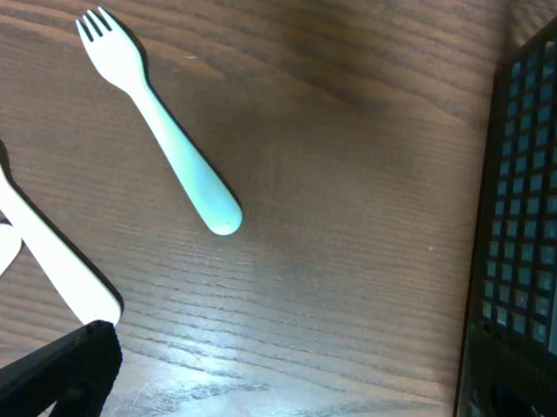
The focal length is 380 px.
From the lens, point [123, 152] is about 23 cm away.
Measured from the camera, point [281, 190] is 24 cm away.
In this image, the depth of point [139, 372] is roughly 23 cm.
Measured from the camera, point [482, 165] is 25 cm away.
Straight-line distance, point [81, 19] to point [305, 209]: 18 cm.
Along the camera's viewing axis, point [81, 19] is 23 cm out.
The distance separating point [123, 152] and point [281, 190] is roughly 10 cm.
